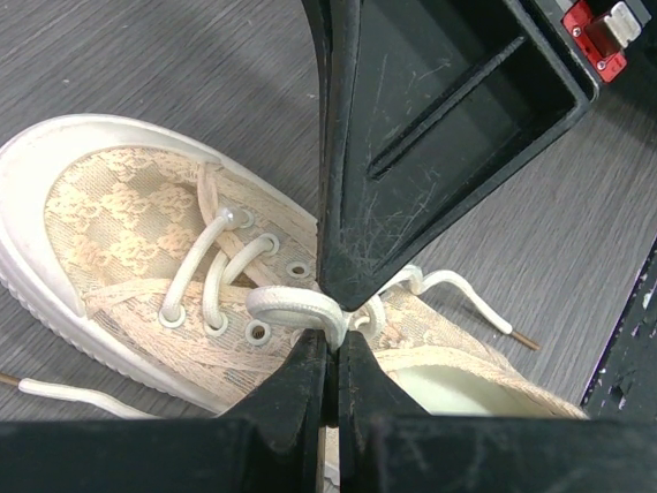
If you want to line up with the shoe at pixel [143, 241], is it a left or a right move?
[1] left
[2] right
[1]
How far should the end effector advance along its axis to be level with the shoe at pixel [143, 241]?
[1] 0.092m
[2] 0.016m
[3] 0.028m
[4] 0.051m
[4]
